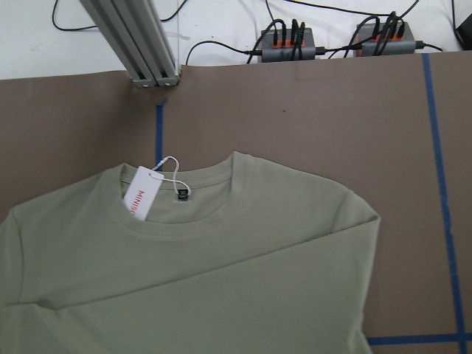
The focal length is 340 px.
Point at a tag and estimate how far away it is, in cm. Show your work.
Position in the image: (140, 195)
Endpoints: (132, 213), (151, 170)
Apparent size = √((151 − 132)² + (213 − 170)²) = 47 px
True size ≈ 6.7 cm
Depth = focal length × true size ÷ apparent size = 340 × 6.7 ÷ 47 = 48.5 cm
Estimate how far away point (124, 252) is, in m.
0.47
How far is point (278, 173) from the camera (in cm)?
48.5
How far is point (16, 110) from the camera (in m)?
0.52
